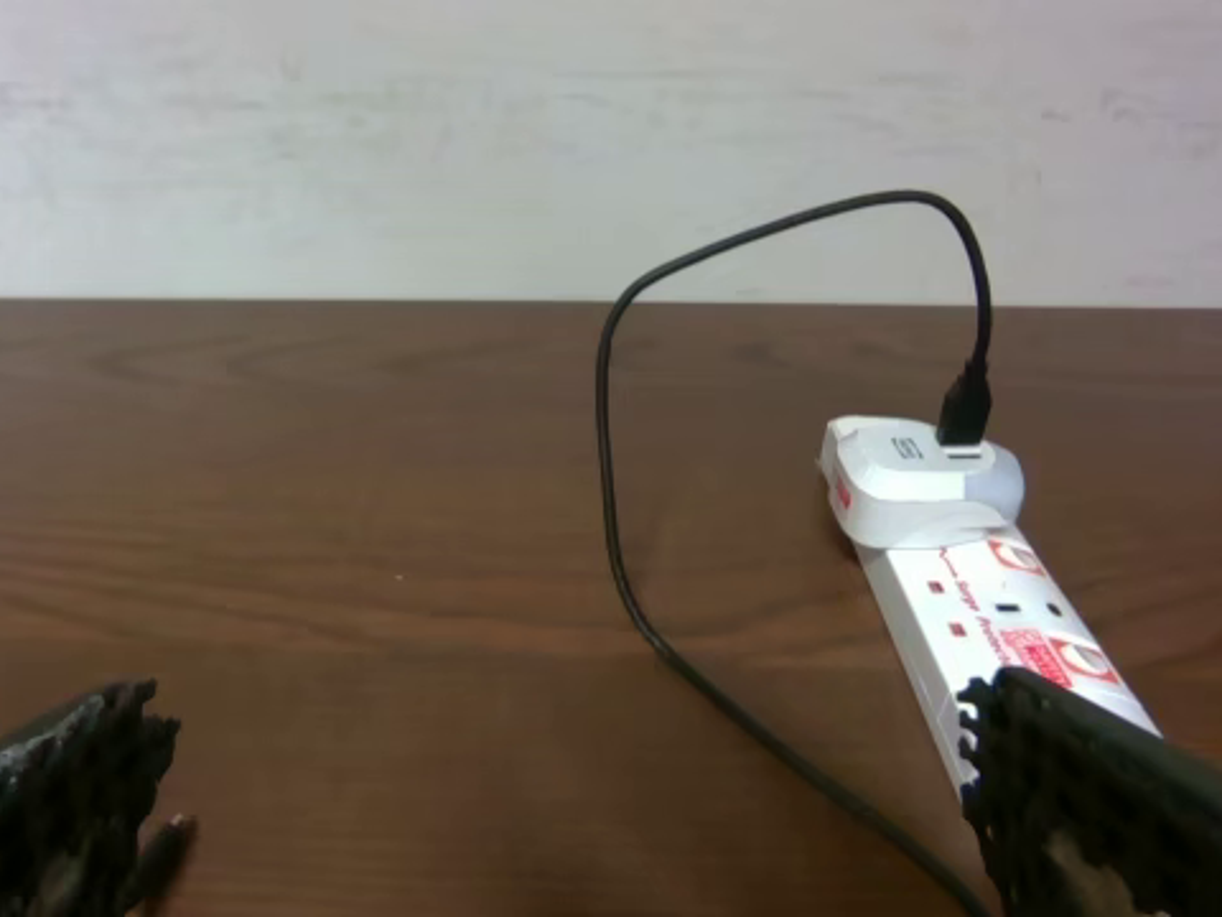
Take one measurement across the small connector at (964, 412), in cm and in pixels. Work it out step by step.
Physical size ≈ 3.5 cm
Edge pixels: (957, 443), (977, 361)
Size in the image = √((977 - 957)² + (443 - 361)²) = 84 px
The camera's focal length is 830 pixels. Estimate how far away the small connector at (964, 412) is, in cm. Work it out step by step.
Distance from the camera = focal length × physical size / size in the image = 830 × 3.5 / 84 = 34.6 cm
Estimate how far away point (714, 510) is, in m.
0.387
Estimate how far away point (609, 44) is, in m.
0.516
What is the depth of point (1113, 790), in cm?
7.0
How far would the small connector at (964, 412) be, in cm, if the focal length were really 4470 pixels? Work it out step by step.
Distance from the camera = focal length × physical size / size in the image = 4470 × 3.5 / 84 = 186.2 cm
